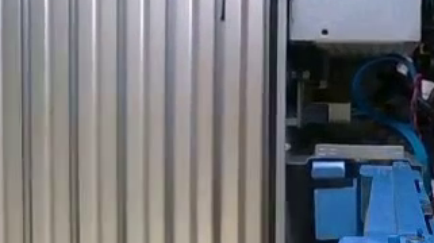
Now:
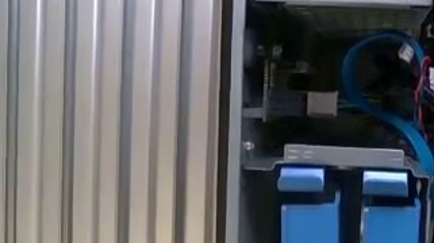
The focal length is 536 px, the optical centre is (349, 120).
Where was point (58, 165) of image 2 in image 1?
[115, 167]
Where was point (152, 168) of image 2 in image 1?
[193, 167]
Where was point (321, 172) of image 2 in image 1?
[342, 164]
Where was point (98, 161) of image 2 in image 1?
[147, 163]
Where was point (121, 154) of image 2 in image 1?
[167, 157]
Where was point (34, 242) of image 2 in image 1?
[95, 232]
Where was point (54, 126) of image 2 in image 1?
[110, 135]
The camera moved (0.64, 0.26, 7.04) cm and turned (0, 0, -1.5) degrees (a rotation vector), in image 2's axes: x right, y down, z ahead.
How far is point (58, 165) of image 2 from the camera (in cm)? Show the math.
Match in image 1: (115, 167)
Lens distortion: small
Corrected for the turn = (115, 167) rotated by (0, 0, 1.5) degrees = (114, 161)
Shift in x = 114 - 58 = 56 px
Pixels from centre = 114 - 349 = -235 px
Depth = (focal length · move right - pixels from centre · move ahead) / shift = (536 · 0.64 - (-235) · 7.04) / 56 = (343.04 - (-1654.4)) / 56 = 1997.44 / 56 = 35.7 cm
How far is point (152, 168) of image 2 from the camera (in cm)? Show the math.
Match in image 1: (193, 167)
Lens distortion: small
Corrected for the turn = (193, 167) rotated by (0, 0, 1.5) degrees = (192, 163)
Shift in x = 192 - 152 = 40 px
Pixels from centre = 192 - 349 = -157 px
Depth = (focal length · move right - pixels from centre · move ahead) / shift = (536 · 0.64 - (-157) · 7.04) / 40 = (343.04 - (-1105.28)) / 40 = 1448.32 / 40 = 36.2 cm
